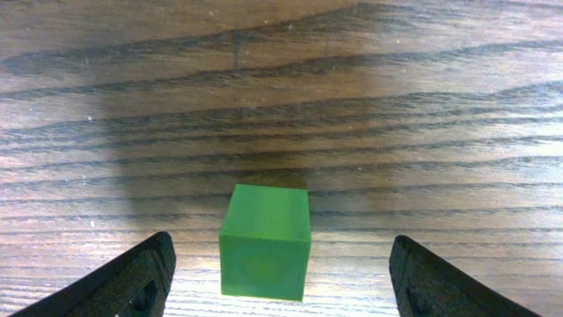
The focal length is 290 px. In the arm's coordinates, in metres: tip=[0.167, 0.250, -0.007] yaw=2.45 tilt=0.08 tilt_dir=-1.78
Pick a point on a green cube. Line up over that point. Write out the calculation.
Green cube: at (265, 242)
Going straight down, the gripper lands at: (280, 250)
Error right in the image ~ -0.004 m
Error up in the image ~ 0.015 m
Image right, in the arm's axes = (cos(yaw), sin(yaw)) = (cos(2.45), sin(2.45)) = (-0.770, 0.638)
Image up, in the arm's axes = (-sin(yaw), cos(yaw)) = (-0.638, -0.770)
Move = error right * image right + error up * image up = -0.004 * (-0.770, 0.638) + 0.015 * (-0.638, -0.770) = (-0.006, -0.014) m
New position = tip + move = (0.167, 0.250) + (-0.006, -0.014) = (0.161, 0.236) m
Length of the move = sqrt((-0.006)**2 + (-0.014)**2) = 0.015 m
Lined up already (within 0.02 m)? 0.015 < 0.02, so yes
